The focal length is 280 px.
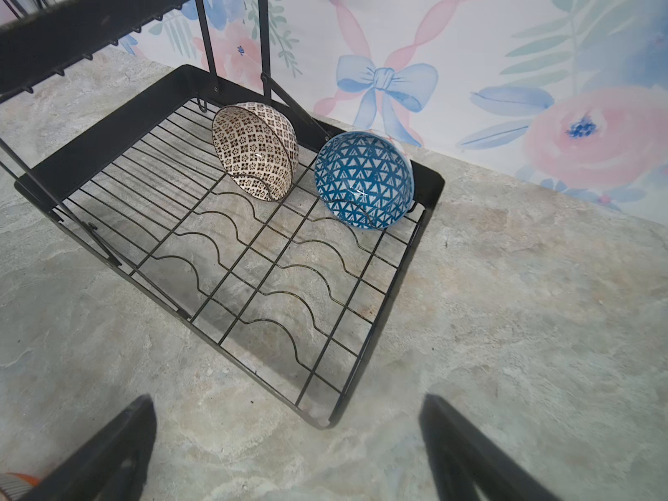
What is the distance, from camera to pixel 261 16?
11.67 inches

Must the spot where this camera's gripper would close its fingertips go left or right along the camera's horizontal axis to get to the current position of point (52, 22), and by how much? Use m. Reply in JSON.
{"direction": "left", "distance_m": 0.103}

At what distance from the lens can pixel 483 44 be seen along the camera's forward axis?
365mm

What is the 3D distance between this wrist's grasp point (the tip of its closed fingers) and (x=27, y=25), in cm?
17.5

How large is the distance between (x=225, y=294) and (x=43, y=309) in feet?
0.666

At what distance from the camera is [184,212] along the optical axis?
1.129 ft

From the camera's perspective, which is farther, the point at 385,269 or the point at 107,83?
the point at 107,83

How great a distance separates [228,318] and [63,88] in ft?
1.719

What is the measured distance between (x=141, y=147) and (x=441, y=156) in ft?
1.540

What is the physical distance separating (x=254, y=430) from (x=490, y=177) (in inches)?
17.76

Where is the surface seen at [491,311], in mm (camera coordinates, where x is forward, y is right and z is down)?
(354, 175, 65)

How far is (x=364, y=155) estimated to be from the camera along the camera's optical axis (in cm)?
31.4

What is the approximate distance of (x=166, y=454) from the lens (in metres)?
0.230

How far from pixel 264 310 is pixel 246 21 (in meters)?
0.413

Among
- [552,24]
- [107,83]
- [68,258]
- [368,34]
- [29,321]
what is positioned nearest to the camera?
[29,321]

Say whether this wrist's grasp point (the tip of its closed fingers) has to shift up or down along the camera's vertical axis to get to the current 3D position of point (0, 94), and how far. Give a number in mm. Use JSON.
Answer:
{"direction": "up", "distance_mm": 112}

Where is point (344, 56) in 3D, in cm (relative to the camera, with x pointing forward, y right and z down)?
(41.6, 1.1, -26.5)

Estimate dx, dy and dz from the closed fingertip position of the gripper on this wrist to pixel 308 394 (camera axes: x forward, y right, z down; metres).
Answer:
(0.182, -0.011, 0.082)

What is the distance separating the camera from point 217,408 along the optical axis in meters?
0.255

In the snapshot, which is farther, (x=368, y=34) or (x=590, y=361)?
(x=368, y=34)

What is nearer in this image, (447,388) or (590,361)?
(447,388)

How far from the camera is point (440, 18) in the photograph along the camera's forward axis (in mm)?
357

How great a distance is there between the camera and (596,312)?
1.232ft

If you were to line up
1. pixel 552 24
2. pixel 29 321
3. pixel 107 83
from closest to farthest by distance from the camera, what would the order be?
1. pixel 29 321
2. pixel 552 24
3. pixel 107 83

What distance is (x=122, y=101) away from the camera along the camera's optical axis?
434 mm

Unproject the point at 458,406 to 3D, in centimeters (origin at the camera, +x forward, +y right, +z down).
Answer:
(29.7, 11.7, 14.3)

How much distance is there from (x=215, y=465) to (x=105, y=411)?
11.7 cm
